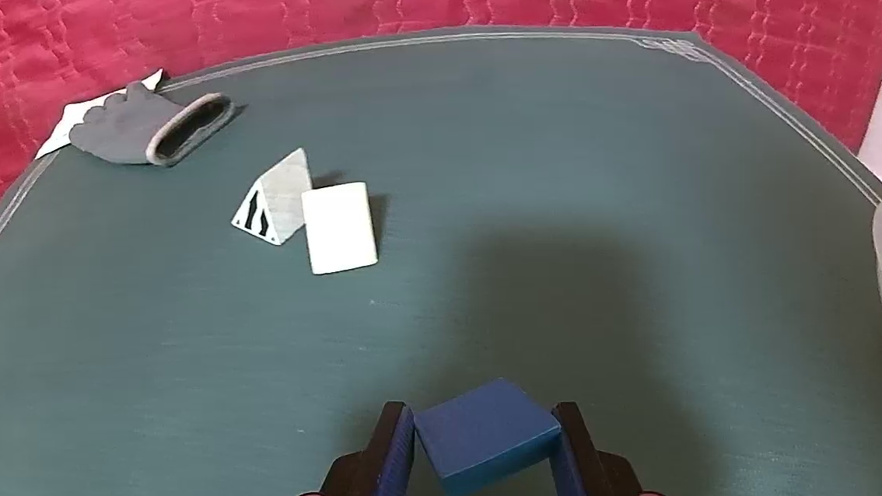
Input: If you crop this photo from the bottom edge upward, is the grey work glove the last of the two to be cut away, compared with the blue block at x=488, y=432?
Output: yes
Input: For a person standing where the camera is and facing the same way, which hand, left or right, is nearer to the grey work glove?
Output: left
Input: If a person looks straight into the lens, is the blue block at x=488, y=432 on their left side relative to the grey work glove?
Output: yes
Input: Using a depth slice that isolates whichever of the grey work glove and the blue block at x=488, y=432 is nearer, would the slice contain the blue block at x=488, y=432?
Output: yes
